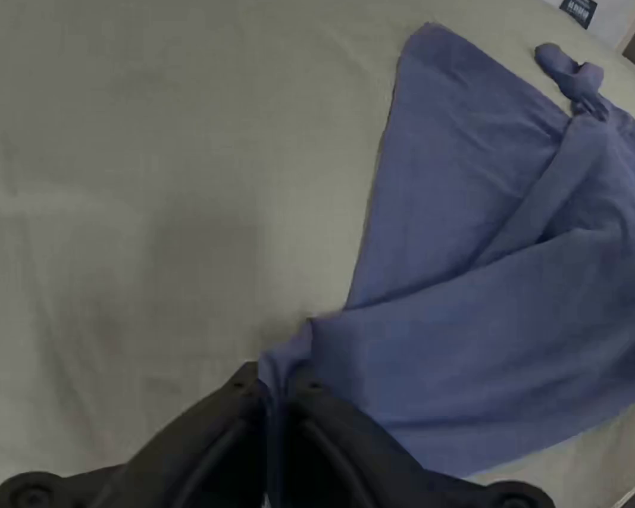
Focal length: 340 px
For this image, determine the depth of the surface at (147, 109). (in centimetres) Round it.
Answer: 16 centimetres
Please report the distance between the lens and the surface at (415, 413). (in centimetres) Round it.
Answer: 15 centimetres
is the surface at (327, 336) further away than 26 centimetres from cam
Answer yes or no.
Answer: no
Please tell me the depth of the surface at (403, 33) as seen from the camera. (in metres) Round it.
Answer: 0.26 metres
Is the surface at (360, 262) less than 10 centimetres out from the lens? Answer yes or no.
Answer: no
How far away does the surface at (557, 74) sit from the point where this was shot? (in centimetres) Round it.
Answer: 32 centimetres
